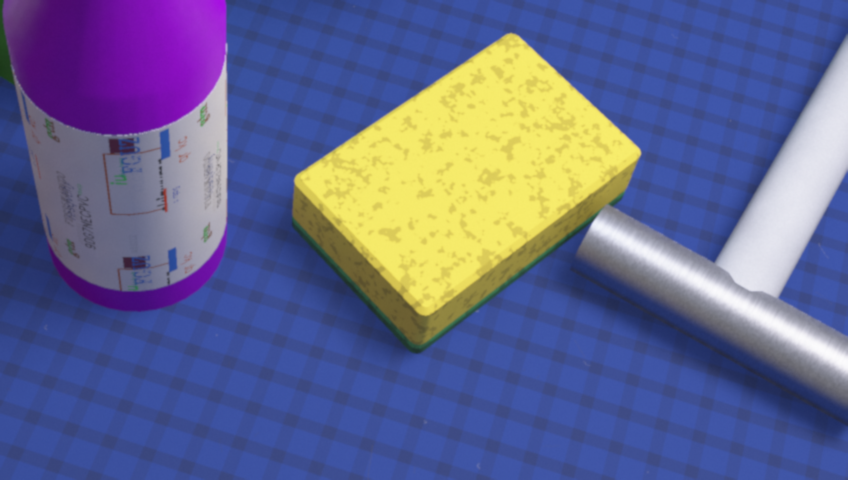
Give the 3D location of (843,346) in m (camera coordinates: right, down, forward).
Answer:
(0.141, 0.036, 0.520)

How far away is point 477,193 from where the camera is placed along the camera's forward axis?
1.735ft

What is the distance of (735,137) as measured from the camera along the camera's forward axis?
0.592 m

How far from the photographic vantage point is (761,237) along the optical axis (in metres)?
0.540

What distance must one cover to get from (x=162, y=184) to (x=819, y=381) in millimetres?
227

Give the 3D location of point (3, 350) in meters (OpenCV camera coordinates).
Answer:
(-0.140, 0.037, 0.515)

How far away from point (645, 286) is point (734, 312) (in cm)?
3.1

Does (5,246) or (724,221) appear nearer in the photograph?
(5,246)

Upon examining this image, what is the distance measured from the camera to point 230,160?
0.562m

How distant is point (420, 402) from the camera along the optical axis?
0.522m

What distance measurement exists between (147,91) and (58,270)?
0.422ft

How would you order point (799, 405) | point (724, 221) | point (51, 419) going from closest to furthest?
point (51, 419)
point (799, 405)
point (724, 221)

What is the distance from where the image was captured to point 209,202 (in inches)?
19.47

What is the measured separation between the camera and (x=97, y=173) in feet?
1.486

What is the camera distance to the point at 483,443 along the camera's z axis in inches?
20.33

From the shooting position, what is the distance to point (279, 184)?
1.835ft

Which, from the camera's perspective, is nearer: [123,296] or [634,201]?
[123,296]

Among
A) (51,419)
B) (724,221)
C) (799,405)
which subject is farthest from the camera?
(724,221)

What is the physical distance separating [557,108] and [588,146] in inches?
0.74

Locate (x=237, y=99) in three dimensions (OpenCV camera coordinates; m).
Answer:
(-0.070, -0.052, 0.576)

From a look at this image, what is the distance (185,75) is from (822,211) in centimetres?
25.0

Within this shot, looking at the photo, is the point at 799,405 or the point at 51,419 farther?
the point at 799,405

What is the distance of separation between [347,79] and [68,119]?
0.172 meters
